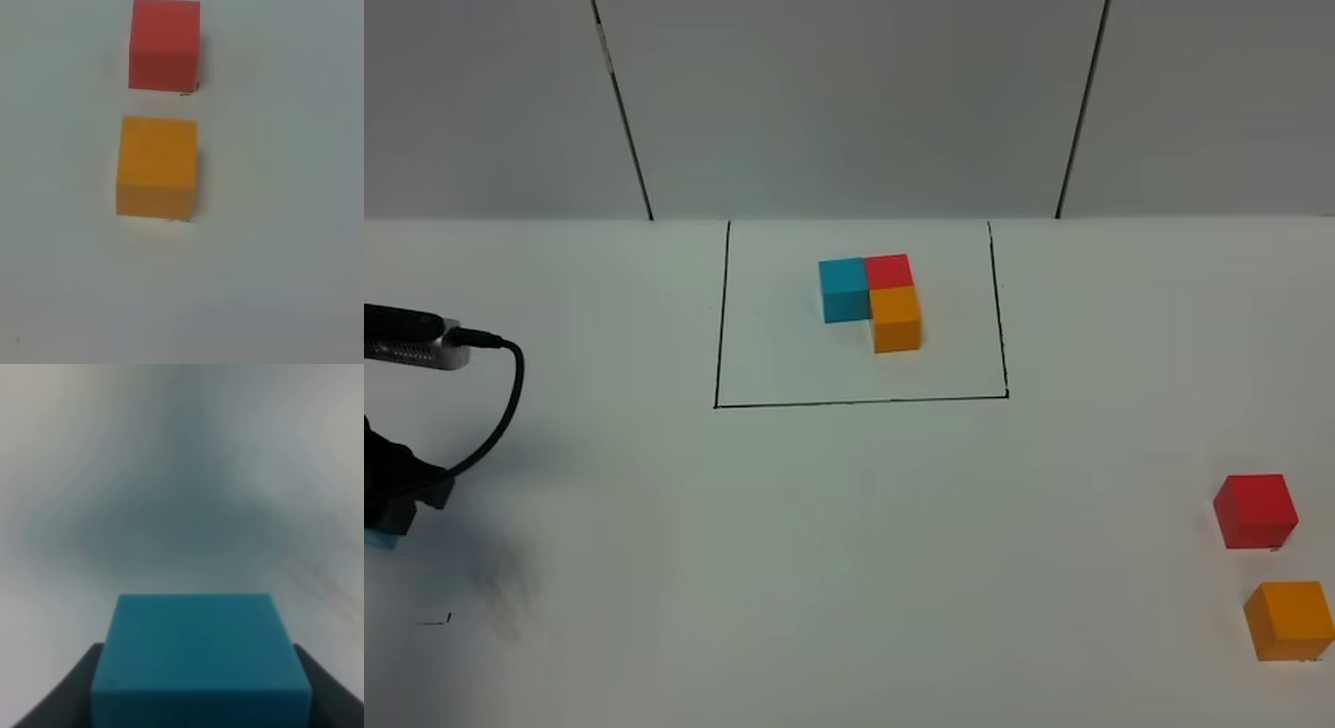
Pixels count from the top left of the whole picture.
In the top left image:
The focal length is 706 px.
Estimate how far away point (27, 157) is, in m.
0.41
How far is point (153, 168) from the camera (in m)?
0.36
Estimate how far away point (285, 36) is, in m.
0.47
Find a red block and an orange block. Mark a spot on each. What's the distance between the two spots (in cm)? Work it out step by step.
Red block: pixel (165, 43), depth ≈ 41.0 cm
Orange block: pixel (158, 168), depth ≈ 36.5 cm
Offset in the image plane ≈ 6.8 cm
Depth offset = 41.0 − 36.5 = 4.5 cm
Distance = √(offset in the image plane² + depth offset²) = √(6.8² + 4.5²) = 8.2 cm
